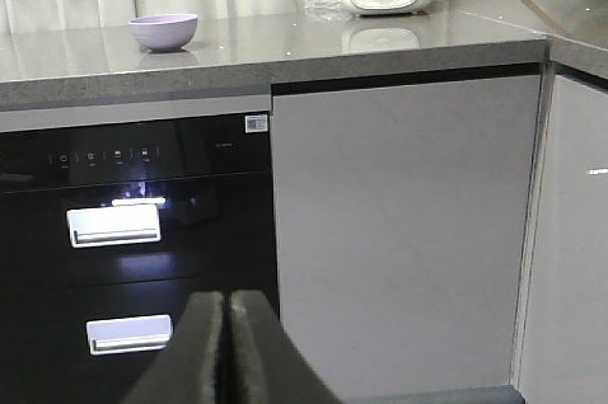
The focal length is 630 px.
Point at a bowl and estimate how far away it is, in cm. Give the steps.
Location: (159, 32)
Edge pixels: (132, 33), (193, 33)
Span in the image = 193 - 132 = 61 px
True span ≈ 11.2 cm
Distance = focal length × true span / span in the image = 630 × 11.2 / 61 = 115.7 cm
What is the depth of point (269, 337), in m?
0.098
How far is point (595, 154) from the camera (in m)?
0.937
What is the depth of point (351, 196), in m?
1.142
